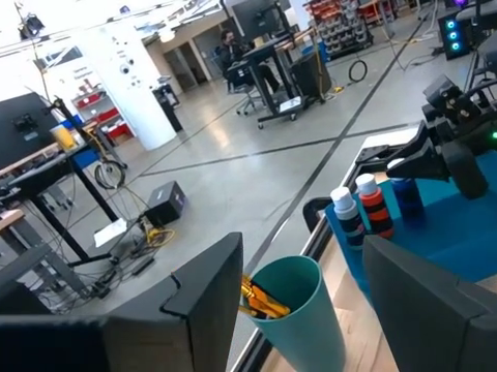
With fake shallow focus locked on the nearest part of the scene, which of the bottle at (372, 199) or the teal cup would look crisper?
(A) the bottle (B) the teal cup
(B)
In a re-render with exponential distance fog, which would show stronger contrast, the bottle at (372, 199) or the teal cup?
(A) the bottle (B) the teal cup
(B)
When handing tools across in bottom-to-top image order, which of the teal cup or the bottle at (372, 199) passes over first?
(A) the teal cup (B) the bottle
(A)
